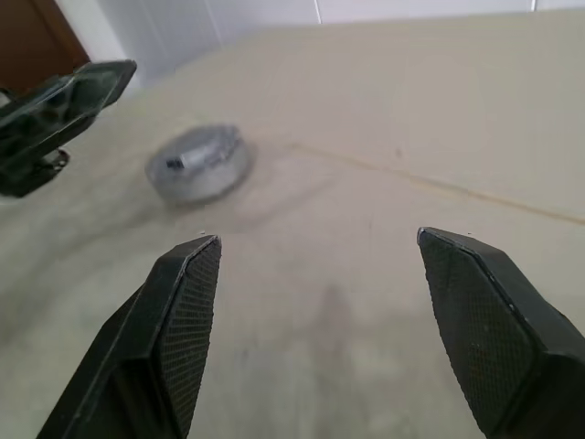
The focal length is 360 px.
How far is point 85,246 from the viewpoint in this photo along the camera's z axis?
0.300m

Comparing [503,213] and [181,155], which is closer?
[503,213]

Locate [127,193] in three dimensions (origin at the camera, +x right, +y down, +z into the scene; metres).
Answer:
(-0.156, -0.026, 0.351)

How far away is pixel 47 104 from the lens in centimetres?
16.7

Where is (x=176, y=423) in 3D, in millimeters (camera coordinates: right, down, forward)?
(-20, 37, 65)

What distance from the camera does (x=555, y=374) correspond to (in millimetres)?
56

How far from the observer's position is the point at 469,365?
75 mm

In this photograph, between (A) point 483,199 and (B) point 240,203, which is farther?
(B) point 240,203

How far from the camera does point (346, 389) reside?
0.498 ft

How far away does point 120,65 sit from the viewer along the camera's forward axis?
0.615ft

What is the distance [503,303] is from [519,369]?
1.1 centimetres

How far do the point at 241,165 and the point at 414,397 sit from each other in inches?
8.76

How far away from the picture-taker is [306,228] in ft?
0.773

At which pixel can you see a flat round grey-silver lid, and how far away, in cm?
[198,164], 28.4 cm

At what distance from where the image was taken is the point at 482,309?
7.0 centimetres

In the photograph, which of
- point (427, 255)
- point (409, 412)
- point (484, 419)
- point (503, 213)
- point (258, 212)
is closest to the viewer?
point (484, 419)

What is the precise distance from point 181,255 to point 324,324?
116 millimetres

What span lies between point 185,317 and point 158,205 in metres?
0.262
